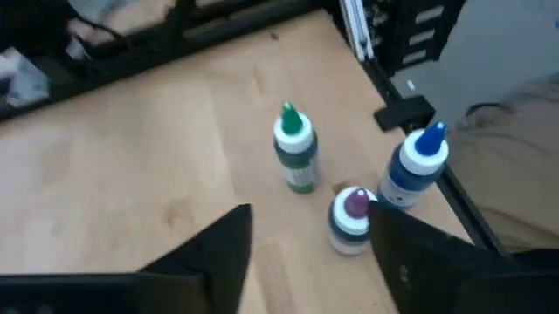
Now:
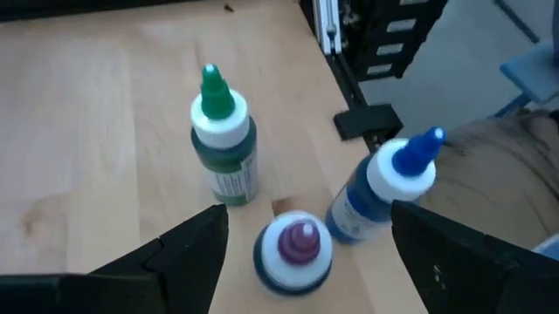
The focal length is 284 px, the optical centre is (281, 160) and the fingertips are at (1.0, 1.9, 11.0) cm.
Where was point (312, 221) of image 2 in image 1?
[364, 190]
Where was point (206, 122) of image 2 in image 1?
[285, 137]
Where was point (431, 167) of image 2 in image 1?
[444, 146]
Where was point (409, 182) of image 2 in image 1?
[430, 159]
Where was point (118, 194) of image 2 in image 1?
[221, 194]
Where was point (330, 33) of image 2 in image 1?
[362, 43]
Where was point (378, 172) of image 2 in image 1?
[407, 155]
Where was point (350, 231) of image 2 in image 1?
[395, 201]
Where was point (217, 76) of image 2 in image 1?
[293, 109]
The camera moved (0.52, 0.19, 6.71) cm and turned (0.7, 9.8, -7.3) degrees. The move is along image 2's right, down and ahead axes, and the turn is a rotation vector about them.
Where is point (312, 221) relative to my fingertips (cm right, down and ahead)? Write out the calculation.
Same point in image 1: (364, 190)
Lens distortion: small, but the shift is too small to rely on once the turn is undone
Depth by eye ≈ 10.3 cm
Right of the camera = (x - centre x) × depth / focal length = (312 - 281) × 10.3 / 284 = 1.1 cm
Down from the camera = (y - centre y) × depth / focal length = (221 - 160) × 10.3 / 284 = 2.2 cm
Offset = (right, down, depth) - fingertips = (1.1, 2.2, 10.3) - (1.0, 1.9, 11.0) = (0.1, 0.3, -0.7) cm
Is that point where the fingertips would close? yes
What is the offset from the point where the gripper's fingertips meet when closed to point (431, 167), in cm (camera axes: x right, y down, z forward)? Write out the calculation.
Same point in image 1: (444, 146)
Lens distortion: small
Without the rotation = (444, 146) rotated by (-0.7, -9.8, 7.3) degrees = (385, 167)
Parallax in x = 385 - 431 = -46 px
Pixels from centre = 385 - 281 = 104 px
Depth = (focal length × move right - pixels from centre × move ahead) / parallax = (284 × 0.52 - 104 × 6.71) / (-46) = (147.68 - 697.84) / (-46) = -550.16 / (-46) = 12.0 cm
Right of the camera = (x - centre x) × depth / focal length = (431 - 281) × 12.0 / 284 = 6.3 cm
Down from the camera = (y - centre y) × depth / focal length = (167 - 160) × 12.0 / 284 = 0.3 cm
Offset = (right, down, depth) - fingertips = (6.3, 0.3, 12.0) - (1.0, 1.9, 11.0) = (5.3, -1.6, 1.0) cm
Is that point where the fingertips would close? no
